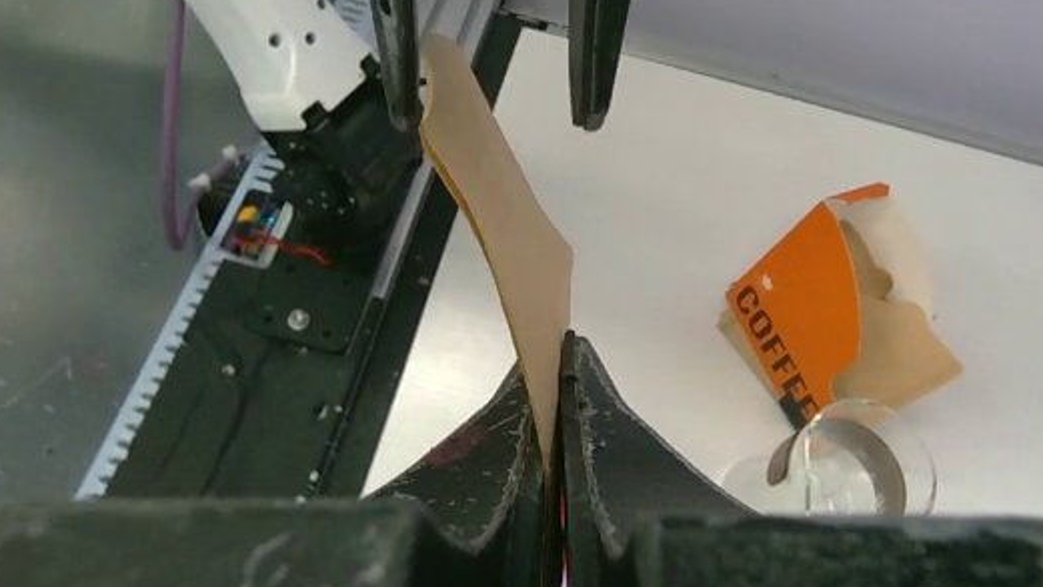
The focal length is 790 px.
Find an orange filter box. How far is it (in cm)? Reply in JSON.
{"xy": [827, 319], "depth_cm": 49.2}
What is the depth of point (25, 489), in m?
0.450
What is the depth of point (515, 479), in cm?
8.3
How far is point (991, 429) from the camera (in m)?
0.573
